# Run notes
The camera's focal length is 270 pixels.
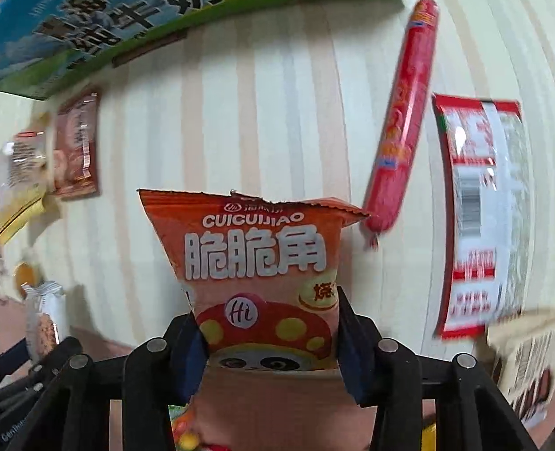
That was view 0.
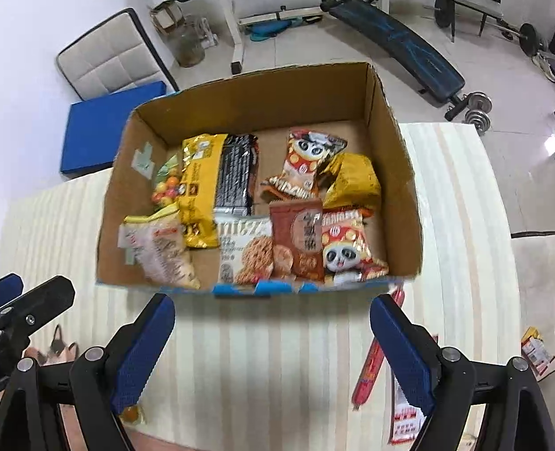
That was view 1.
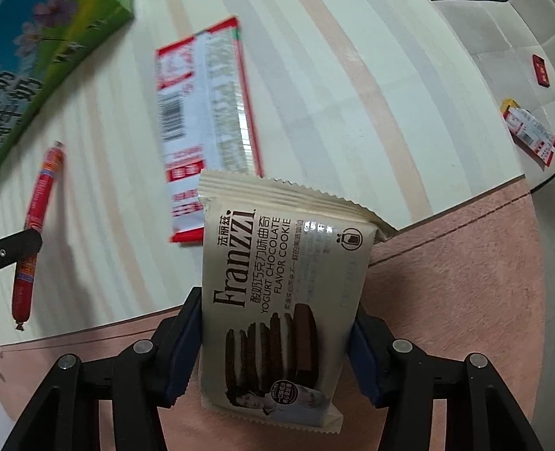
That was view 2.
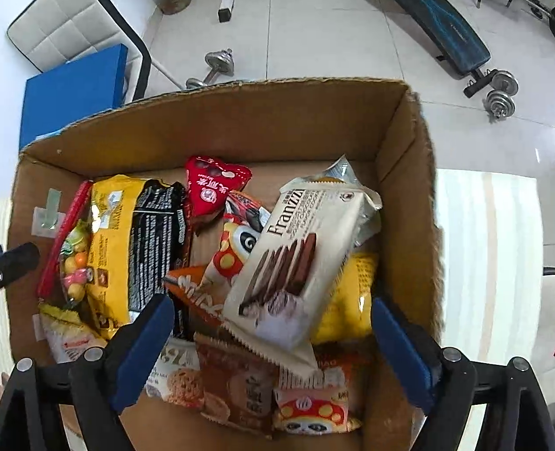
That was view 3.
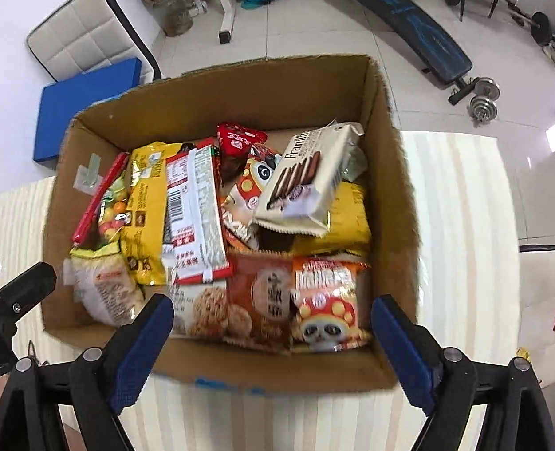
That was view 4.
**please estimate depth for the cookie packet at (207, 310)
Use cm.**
about 23.1cm

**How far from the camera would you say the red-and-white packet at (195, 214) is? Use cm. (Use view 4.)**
about 23.2cm

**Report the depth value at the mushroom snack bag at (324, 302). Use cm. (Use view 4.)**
about 20.7cm

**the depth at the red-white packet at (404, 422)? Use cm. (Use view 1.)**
about 24.7cm

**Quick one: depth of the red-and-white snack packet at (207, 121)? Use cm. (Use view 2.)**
about 15.7cm

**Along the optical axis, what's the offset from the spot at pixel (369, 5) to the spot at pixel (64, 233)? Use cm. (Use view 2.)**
about 5.6cm

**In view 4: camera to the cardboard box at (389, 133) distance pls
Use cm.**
about 18.1cm

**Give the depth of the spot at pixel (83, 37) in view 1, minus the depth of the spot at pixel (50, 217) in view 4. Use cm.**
34.7cm

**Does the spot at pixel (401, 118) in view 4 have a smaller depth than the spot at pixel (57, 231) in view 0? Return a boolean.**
false

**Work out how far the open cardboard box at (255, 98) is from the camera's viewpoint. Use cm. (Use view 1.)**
about 31.8cm

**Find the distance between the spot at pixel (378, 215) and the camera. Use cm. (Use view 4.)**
about 22.3cm

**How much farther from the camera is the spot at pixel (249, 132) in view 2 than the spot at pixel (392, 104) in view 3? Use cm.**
2.2cm

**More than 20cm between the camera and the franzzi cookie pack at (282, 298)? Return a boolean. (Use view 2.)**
false

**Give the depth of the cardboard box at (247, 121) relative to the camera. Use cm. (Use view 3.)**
about 15.9cm

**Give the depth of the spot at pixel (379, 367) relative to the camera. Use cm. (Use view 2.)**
about 7.3cm

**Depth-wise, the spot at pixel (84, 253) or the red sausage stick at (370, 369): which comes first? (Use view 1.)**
the red sausage stick at (370, 369)

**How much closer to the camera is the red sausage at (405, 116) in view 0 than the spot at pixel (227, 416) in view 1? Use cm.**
17.7cm

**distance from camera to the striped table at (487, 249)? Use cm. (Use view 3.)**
about 20.2cm

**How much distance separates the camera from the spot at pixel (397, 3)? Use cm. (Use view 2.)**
about 13.1cm

